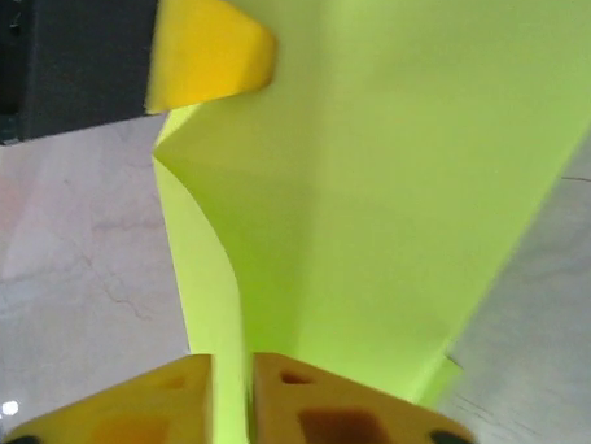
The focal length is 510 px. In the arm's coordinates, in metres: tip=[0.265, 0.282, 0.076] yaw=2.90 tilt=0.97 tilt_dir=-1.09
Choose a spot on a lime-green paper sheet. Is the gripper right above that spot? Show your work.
Lime-green paper sheet: at (349, 204)
Spot straight below the gripper: (397, 353)
Error right in the image ≈ -0.011 m
Error up in the image ≈ 0.042 m
Image right, in the arm's axes = (cos(yaw), sin(yaw)) = (cos(2.90), sin(2.90)) = (-0.971, 0.239)
Image up, in the arm's axes = (-sin(yaw), cos(yaw)) = (-0.239, -0.971)
Move = error right * image right + error up * image up = -0.011 * (-0.971, 0.239) + 0.042 * (-0.239, -0.971) = (0.001, -0.043) m
Goal = tip + move = (0.265, 0.282) + (0.001, -0.043) = (0.266, 0.239) m
Distance to move = sqrt(0.001^2 + (-0.043)^2) = 0.043 m
Lined up (within 0.02 m)? 0.043 >= 0.02, so no
